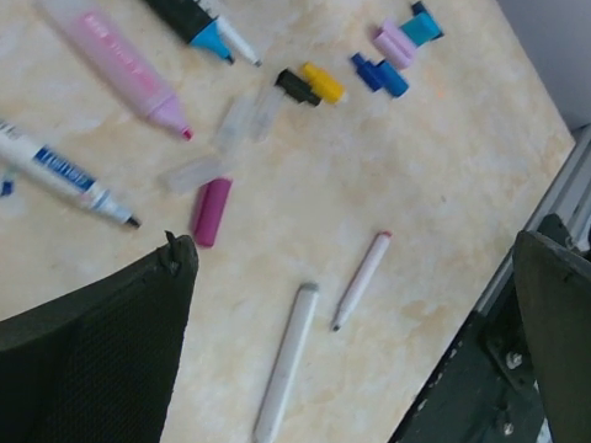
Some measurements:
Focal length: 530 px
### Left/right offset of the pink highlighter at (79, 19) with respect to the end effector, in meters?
Left: 0.149 meters.

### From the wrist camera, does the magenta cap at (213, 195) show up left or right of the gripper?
Left.

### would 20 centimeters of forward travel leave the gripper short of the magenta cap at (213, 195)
Nope.

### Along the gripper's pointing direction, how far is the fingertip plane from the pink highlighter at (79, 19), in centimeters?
16.4 centimeters.

